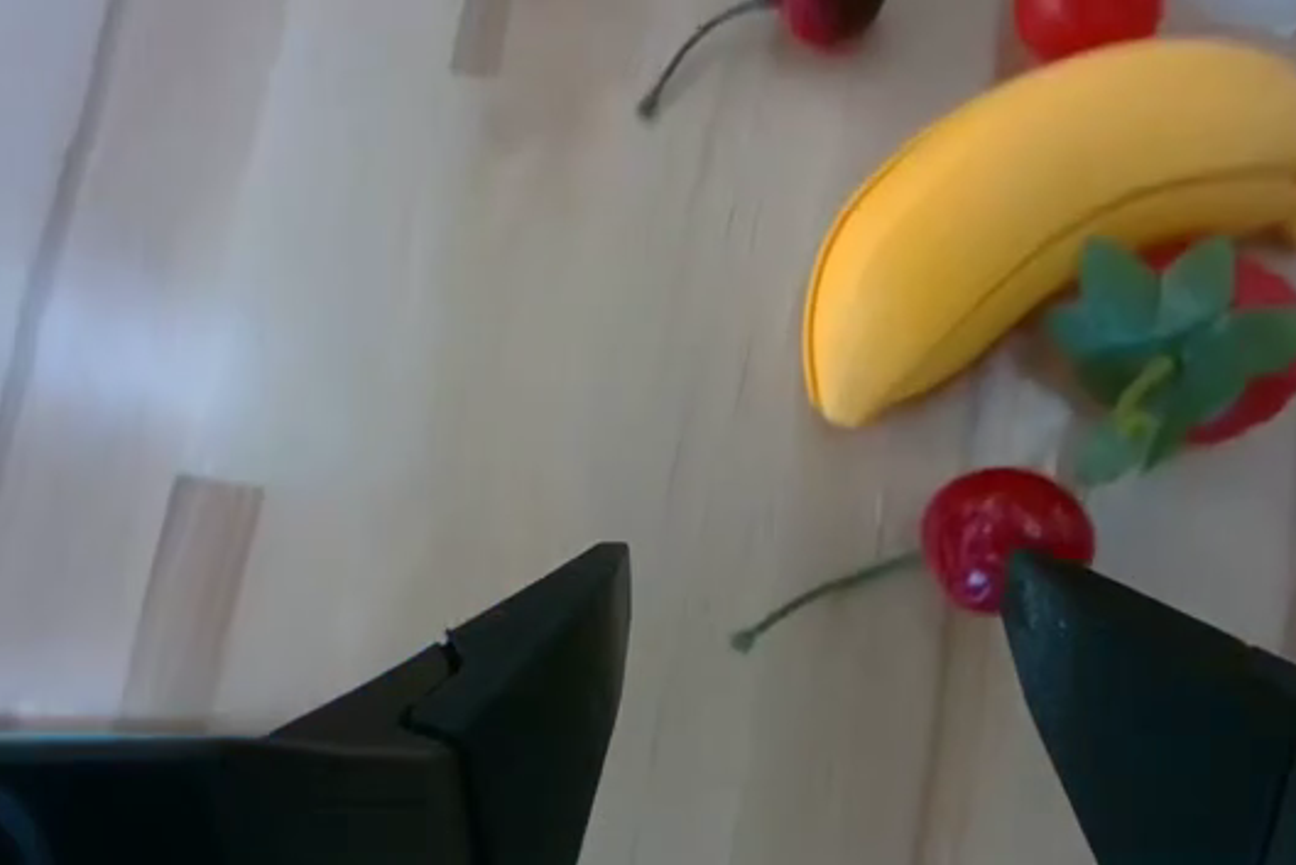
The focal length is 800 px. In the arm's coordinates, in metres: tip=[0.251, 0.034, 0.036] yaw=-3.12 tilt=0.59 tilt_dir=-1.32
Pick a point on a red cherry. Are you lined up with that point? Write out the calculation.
Red cherry: at (1005, 530)
Spot straight below the gripper: (833, 585)
Gap right in the picture ≈ 0.028 m
Gap up in the picture ≈ 0.007 m
Picture right, in the arm's axes = (cos(yaw), sin(yaw)) = (cos(-3.12), sin(-3.12)) = (-1.000, -0.022)
Picture up, in the arm's axes = (-sin(yaw), cos(yaw)) = (0.022, -1.000)
Move = gap right × picture right + gap up × picture up = 0.028 × (-1.000, -0.022) + 0.007 × (0.022, -1.000) = (-0.028, -0.008) m
New position = tip + move = (0.251, 0.034) + (-0.028, -0.008) = (0.223, 0.026) m
Length of the move = √((-0.028)² + (-0.008)²) = 0.029 m
Lined up (within 0.02 m)? 0.029 ≥ 0.02, so no
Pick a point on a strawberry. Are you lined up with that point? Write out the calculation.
Strawberry: at (1196, 334)
Spot straight below the gripper: (833, 585)
Gap right in the picture ≈ 0.056 m
Gap up in the picture ≈ 0.035 m
Picture right, in the arm's axes = (cos(yaw), sin(yaw)) = (cos(-3.12), sin(-3.12)) = (-1.000, -0.022)
Picture up, in the arm's axes = (-sin(yaw), cos(yaw)) = (0.022, -1.000)
Move = gap right × picture right + gap up × picture up = 0.056 × (-1.000, -0.022) + 0.035 × (0.022, -1.000) = (-0.055, -0.036) m
New position = tip + move = (0.251, 0.034) + (-0.055, -0.036) = (0.196, -0.002) m
Length of the move = √((-0.055)² + (-0.036)²) = 0.066 m
Lined up (within 0.02 m)? 0.066 ≥ 0.02, so no
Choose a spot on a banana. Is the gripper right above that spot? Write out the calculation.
Banana: at (1057, 199)
Spot straight below the gripper: (833, 585)
Gap right in the picture ≈ 0.036 m
Gap up in the picture ≈ 0.055 m
Picture right, in the arm's axes = (cos(yaw), sin(yaw)) = (cos(-3.12), sin(-3.12)) = (-1.000, -0.022)
Picture up, in the arm's axes = (-sin(yaw), cos(yaw)) = (0.022, -1.000)
Move = gap right × picture right + gap up × picture up = 0.036 × (-1.000, -0.022) + 0.055 × (0.022, -1.000) = (-0.035, -0.056) m
New position = tip + move = (0.251, 0.034) + (-0.035, -0.056) = (0.216, -0.022) m
Length of the move = √((-0.035)² + (-0.056)²) = 0.066 m
Lined up (within 0.02 m)? 0.066 ≥ 0.02, so no
